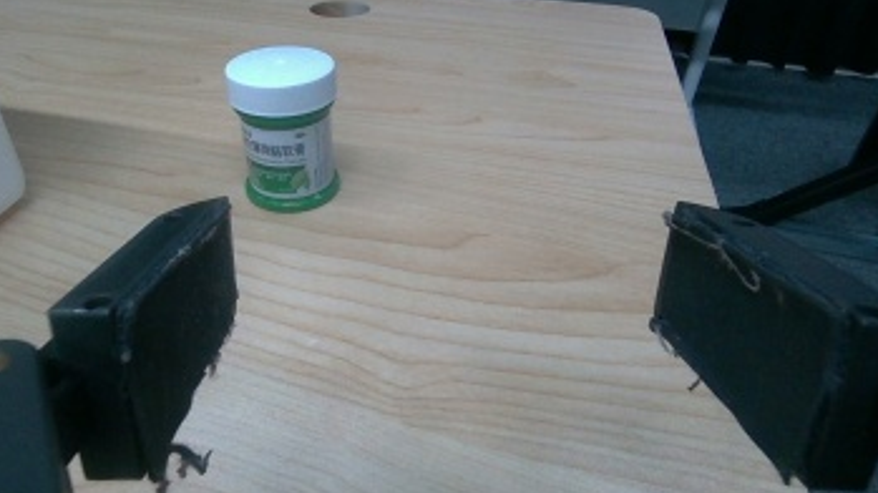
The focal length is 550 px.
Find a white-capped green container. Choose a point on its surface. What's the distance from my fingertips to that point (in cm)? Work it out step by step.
Where the fingertips would meet: at (434, 237), depth ≈ 11.2 cm
White-capped green container: at (280, 76), depth ≈ 19.1 cm
Ahead = object depth − fingertip depth = 19.1 − 11.2 = 7.9 cm
Right of the fingertips ≈ -4.8 cm
Down from the fingertips ≈ -5.2 cm
Total distance = √(ahead² + right² + down²) = √(7.9² + (-4.8)² + (-5.2)²) = 10.6 cm
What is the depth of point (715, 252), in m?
0.080
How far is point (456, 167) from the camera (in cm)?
24.8
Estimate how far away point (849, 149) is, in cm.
161.1
